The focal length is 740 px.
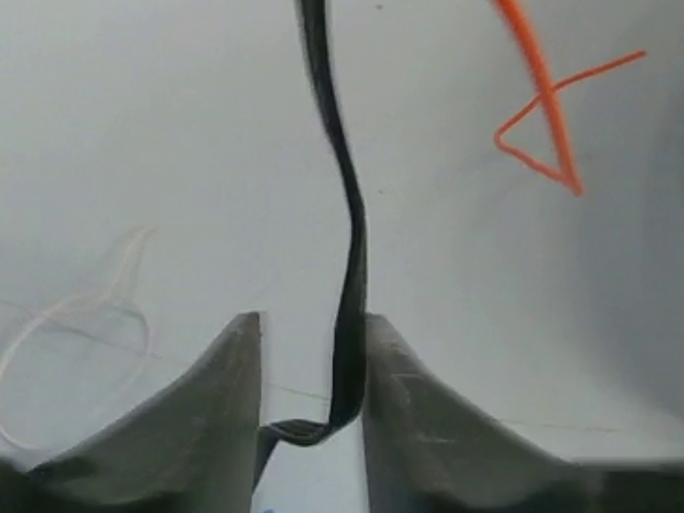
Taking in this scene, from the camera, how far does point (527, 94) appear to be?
26.9 centimetres

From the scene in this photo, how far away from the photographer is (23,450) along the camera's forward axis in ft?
0.995

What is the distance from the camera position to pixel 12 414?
308 millimetres

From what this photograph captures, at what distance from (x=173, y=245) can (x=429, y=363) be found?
11.6 centimetres

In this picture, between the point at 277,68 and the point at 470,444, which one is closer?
the point at 470,444

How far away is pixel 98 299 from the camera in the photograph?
1.002 feet

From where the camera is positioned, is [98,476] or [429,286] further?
[429,286]

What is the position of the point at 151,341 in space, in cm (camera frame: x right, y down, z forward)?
(-7.8, 3.4, 29.5)

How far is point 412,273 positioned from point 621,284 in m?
0.072

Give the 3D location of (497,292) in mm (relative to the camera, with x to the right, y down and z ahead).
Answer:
(54, 12, 260)

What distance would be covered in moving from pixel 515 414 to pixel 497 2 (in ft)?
0.504

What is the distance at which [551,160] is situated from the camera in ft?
0.861

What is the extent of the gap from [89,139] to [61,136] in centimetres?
1.6

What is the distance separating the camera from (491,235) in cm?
26.4

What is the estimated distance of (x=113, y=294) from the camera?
30.4 centimetres

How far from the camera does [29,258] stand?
319 mm

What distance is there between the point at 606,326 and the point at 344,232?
99 mm

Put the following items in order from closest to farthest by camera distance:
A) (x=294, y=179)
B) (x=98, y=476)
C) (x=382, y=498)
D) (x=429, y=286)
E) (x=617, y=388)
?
(x=98, y=476) < (x=382, y=498) < (x=617, y=388) < (x=429, y=286) < (x=294, y=179)

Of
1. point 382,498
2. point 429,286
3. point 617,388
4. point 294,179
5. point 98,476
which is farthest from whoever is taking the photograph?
point 294,179

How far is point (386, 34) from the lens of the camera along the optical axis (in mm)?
289

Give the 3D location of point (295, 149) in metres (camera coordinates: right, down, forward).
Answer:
(-0.019, -0.044, 0.292)
